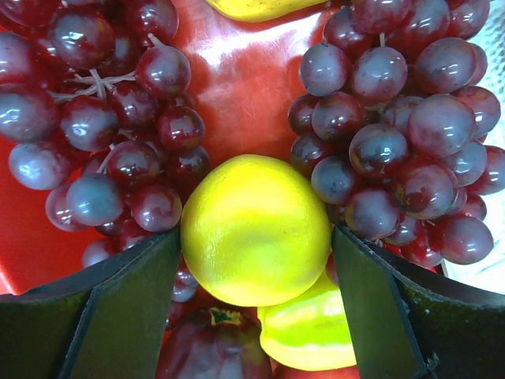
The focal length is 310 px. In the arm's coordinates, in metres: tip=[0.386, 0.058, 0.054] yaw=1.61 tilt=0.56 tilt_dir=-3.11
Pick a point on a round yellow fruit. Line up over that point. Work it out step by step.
Round yellow fruit: at (256, 227)
Where the gripper would land: (255, 231)
Error right in the picture ~ 0.000 m
Error up in the picture ~ 0.010 m
Picture right, in the arm's axes = (cos(yaw), sin(yaw)) = (cos(1.61), sin(1.61)) = (-0.039, 0.999)
Picture up, in the arm's axes = (-sin(yaw), cos(yaw)) = (-0.999, -0.039)
Move = error right * picture right + error up * picture up = 0.000 * (-0.039, 0.999) + 0.010 * (-0.999, -0.039) = (-0.010, 0.000) m
Goal = tip + move = (0.386, 0.058) + (-0.010, 0.000) = (0.376, 0.058) m
Distance to move = sqrt((-0.010)**2 + 0.000**2) = 0.010 m
Lined up before the move (within 0.02 m)? 0.010 < 0.02, so yes
